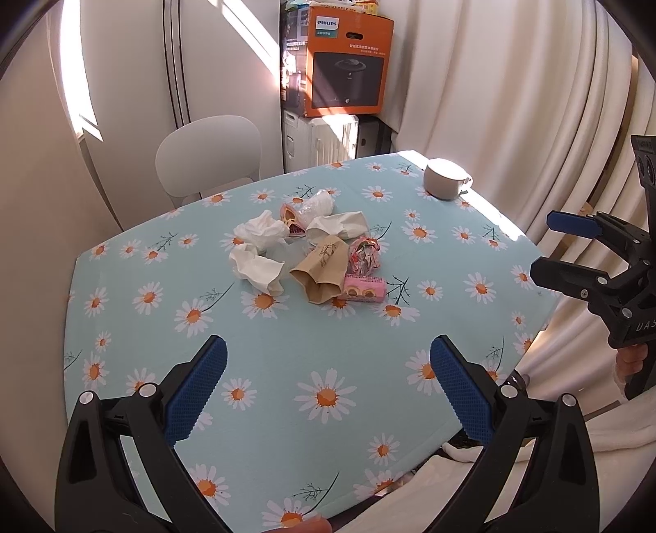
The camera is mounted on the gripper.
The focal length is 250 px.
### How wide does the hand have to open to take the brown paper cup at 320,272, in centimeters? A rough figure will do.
8 cm

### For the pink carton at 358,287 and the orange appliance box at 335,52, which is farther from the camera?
the orange appliance box

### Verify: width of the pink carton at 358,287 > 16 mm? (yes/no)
yes

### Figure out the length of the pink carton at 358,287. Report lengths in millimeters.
55 mm

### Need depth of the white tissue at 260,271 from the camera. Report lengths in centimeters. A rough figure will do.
32 cm

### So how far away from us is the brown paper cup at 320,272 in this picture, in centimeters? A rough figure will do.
32 cm

